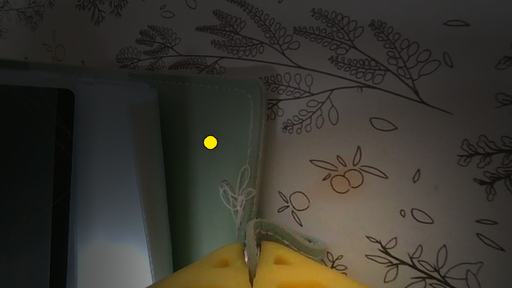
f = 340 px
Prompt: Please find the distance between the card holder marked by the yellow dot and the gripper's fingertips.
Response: approximately 3.8 cm

